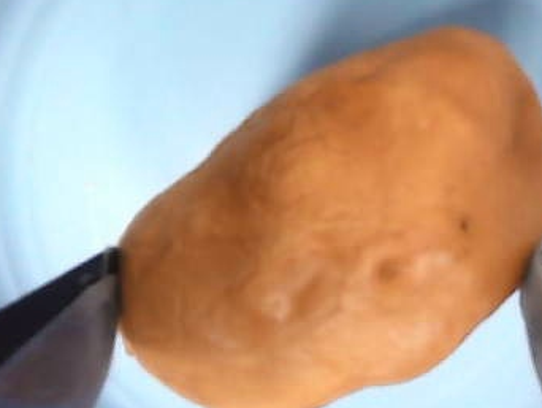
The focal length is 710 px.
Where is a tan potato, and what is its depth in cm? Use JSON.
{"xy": [314, 267], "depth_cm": 10.4}
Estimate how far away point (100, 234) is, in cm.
17.6
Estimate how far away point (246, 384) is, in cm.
10.7
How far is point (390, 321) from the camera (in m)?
0.104
